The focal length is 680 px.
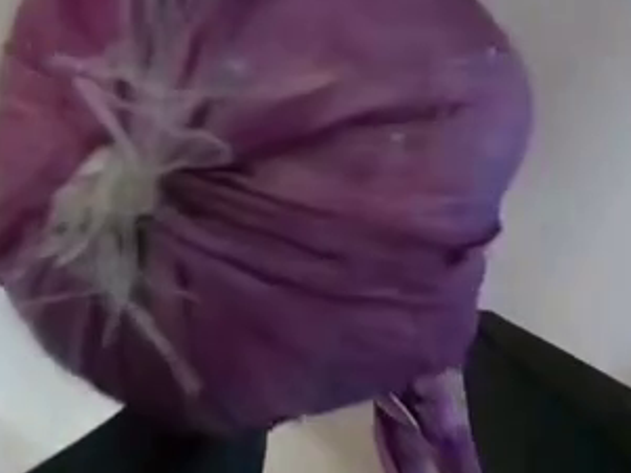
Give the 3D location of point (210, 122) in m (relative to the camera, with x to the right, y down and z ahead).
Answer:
(-0.010, -0.011, 0.066)

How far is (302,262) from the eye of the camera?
0.067 meters

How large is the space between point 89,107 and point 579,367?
6.2cm

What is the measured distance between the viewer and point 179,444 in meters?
0.065

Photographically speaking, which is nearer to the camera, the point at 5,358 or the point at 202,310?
the point at 202,310

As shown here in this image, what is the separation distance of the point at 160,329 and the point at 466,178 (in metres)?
0.034

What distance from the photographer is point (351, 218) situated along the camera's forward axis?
67 mm

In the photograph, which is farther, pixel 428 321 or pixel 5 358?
pixel 5 358

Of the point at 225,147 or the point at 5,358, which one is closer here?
the point at 225,147

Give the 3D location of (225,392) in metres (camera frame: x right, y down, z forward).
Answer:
(-0.009, 0.016, 0.069)

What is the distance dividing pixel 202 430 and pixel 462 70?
4.4 cm

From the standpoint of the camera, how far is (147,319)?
0.068 metres

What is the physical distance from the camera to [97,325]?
0.069 m

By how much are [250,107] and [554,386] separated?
44 millimetres

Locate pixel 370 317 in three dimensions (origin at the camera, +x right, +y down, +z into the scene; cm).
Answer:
(0.5, 0.8, 6.9)

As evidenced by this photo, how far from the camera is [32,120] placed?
0.070m

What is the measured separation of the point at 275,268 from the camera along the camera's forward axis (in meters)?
0.067

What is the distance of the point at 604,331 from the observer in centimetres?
11.7

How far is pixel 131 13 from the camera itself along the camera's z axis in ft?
0.221

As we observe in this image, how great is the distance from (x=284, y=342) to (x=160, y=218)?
0.017 metres
